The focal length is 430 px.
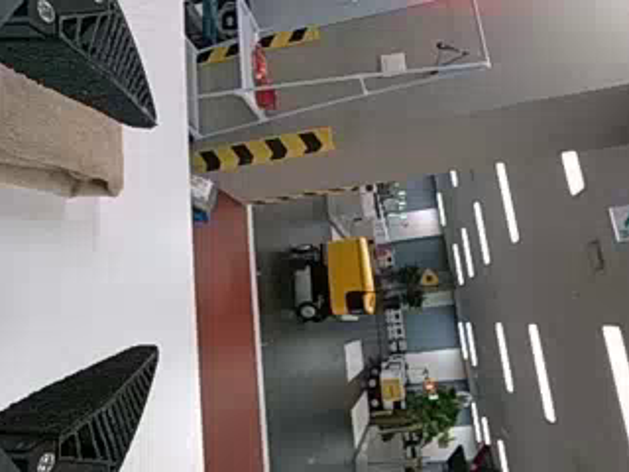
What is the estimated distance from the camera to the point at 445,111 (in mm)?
2091

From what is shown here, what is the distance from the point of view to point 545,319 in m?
5.329

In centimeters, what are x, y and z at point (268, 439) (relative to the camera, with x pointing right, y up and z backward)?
(-32.3, -143.2, -300.7)

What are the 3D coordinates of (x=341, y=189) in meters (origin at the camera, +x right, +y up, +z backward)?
(0.187, 0.322, -2.972)

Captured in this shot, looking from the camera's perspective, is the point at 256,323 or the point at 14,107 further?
the point at 256,323

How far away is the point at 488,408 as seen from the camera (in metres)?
10.394

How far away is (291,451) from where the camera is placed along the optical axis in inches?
136.15

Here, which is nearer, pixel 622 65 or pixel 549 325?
pixel 622 65

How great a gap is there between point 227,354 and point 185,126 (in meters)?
2.154

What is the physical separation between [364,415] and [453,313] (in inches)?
322.53

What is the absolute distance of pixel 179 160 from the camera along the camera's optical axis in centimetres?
58.3

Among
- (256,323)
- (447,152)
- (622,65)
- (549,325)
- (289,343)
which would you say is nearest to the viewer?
(622,65)

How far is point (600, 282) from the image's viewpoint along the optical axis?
141.91 inches

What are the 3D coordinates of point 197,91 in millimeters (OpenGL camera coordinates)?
(-669, 829, -2457)

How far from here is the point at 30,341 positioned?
1.062ft

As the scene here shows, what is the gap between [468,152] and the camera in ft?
8.233

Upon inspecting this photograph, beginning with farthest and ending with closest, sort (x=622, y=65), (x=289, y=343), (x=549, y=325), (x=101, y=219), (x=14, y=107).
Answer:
(x=549, y=325)
(x=289, y=343)
(x=622, y=65)
(x=101, y=219)
(x=14, y=107)

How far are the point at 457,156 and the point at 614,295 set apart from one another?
2.021m

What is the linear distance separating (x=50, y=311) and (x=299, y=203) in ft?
15.591

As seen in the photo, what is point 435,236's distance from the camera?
536.46 inches

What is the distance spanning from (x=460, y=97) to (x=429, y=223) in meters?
12.035

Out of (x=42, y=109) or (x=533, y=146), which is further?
(x=533, y=146)

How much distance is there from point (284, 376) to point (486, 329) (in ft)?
24.057
